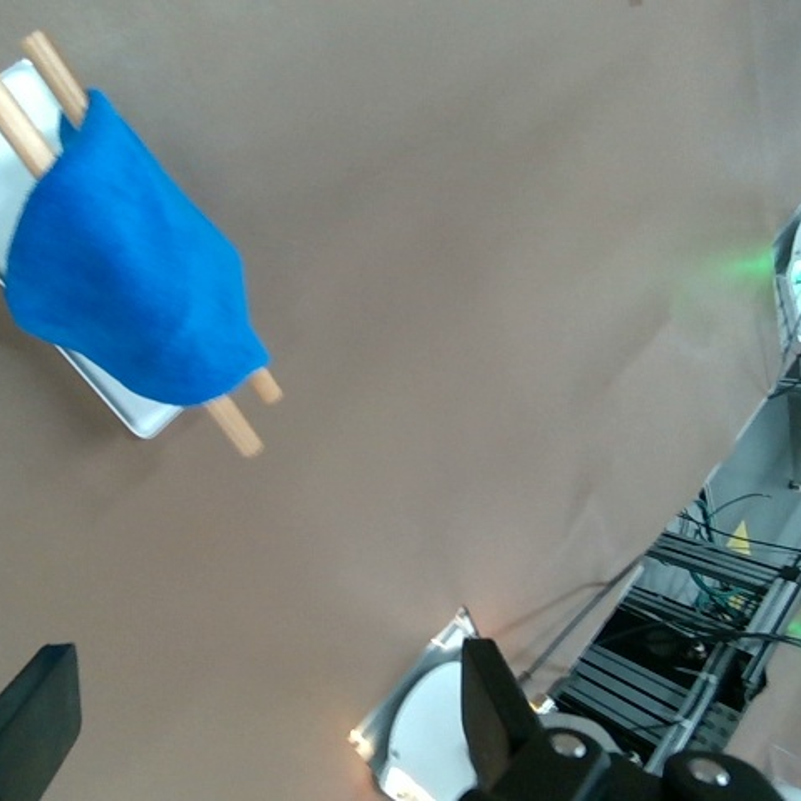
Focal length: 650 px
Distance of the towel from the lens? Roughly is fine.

324 millimeters

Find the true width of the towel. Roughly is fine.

140 millimeters

